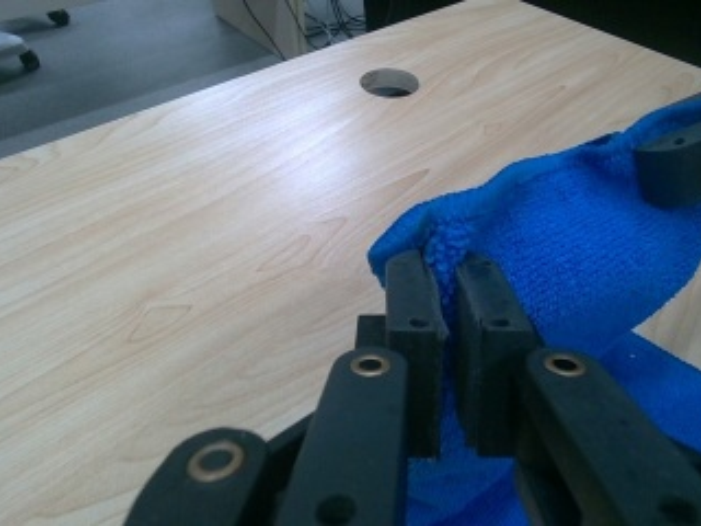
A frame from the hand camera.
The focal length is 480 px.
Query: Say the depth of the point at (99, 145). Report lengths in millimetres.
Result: Roughly 335 millimetres.
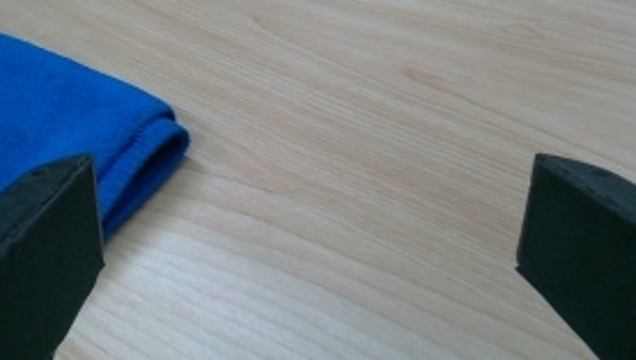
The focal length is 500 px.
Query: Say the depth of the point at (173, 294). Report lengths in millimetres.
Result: Roughly 176 millimetres.
